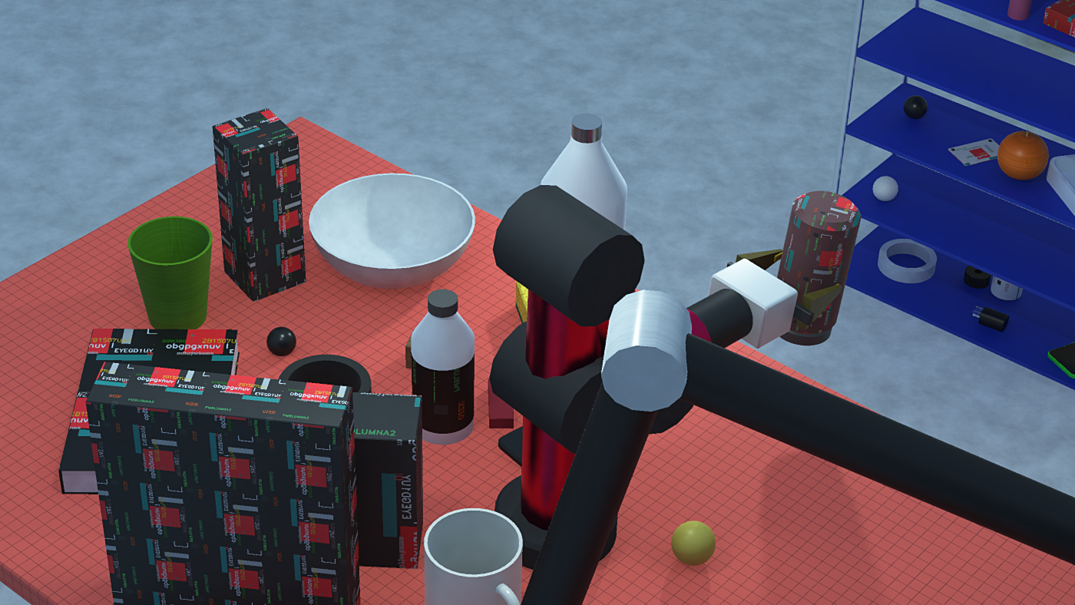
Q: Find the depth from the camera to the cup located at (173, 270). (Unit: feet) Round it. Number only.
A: 7
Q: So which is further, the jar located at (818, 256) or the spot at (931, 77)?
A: spot at (931, 77)
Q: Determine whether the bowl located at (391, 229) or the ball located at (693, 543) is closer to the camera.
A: ball
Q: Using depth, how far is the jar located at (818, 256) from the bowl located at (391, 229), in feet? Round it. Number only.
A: 2
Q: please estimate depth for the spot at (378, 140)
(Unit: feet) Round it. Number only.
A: 13
